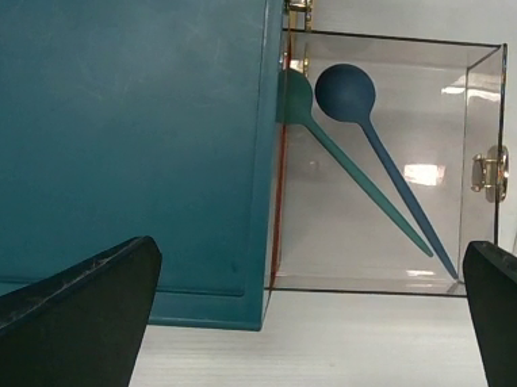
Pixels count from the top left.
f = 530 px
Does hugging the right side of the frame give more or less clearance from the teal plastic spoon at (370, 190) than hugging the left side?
Less.
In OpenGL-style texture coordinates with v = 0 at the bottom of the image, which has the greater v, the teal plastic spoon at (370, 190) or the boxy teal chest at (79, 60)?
The boxy teal chest.
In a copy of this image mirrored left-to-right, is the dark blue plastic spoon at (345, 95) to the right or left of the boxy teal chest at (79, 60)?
Left.
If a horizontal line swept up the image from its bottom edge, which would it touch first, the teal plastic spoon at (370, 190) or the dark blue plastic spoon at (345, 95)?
The teal plastic spoon.
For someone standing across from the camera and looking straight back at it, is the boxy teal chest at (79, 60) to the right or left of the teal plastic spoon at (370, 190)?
Right.
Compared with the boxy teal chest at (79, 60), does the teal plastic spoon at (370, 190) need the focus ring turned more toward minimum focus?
No.
